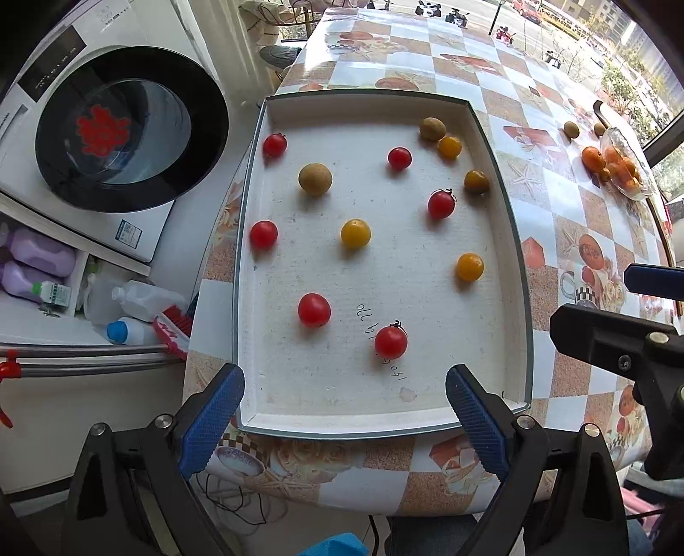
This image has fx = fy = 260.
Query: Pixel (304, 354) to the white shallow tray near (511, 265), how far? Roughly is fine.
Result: They're about 17 cm apart.
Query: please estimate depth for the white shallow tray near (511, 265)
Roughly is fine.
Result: 18 cm.
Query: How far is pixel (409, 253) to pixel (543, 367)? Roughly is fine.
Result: About 16 cm apart.
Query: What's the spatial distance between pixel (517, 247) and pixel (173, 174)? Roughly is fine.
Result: It comes to 72 cm.
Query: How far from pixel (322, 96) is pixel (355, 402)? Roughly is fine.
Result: That's roughly 27 cm.
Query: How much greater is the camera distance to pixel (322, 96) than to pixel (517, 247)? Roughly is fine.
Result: Depth difference is 4 cm.
